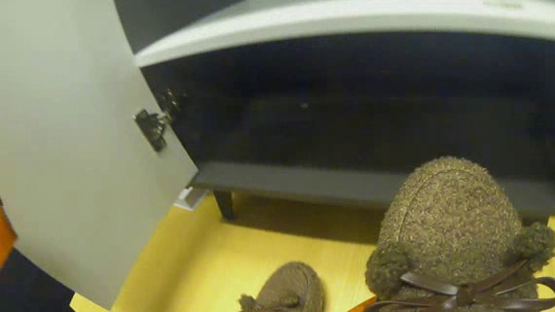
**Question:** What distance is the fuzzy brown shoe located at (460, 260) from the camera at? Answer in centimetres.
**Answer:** I'd say 10.3 cm.

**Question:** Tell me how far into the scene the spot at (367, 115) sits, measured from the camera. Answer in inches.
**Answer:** Roughly 17.7 in from the viewpoint.

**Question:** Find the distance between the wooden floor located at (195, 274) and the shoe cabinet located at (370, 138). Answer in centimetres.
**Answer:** Looks like 36.6 cm.

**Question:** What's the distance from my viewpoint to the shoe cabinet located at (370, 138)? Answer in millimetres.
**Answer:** Depth: 401 mm.

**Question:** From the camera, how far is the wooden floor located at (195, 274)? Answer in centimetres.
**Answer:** 46.7 cm, roughly.

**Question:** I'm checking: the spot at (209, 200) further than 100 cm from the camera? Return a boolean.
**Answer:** False

